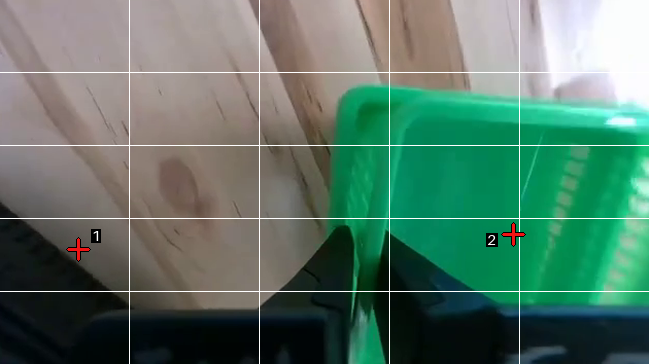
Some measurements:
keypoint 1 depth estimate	16.3 centimeters.
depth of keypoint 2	17.9 centimeters.
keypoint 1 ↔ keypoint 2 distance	22.3 centimeters.
